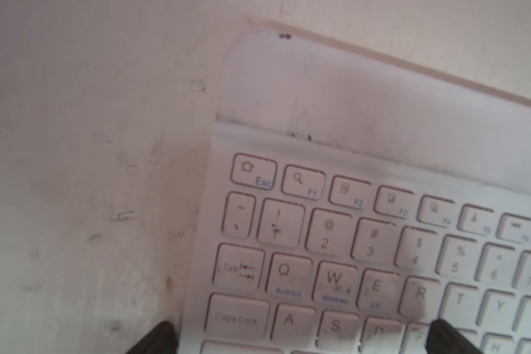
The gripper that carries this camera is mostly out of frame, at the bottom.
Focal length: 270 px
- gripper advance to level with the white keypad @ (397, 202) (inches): 1
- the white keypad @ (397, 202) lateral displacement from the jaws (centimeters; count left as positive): -4
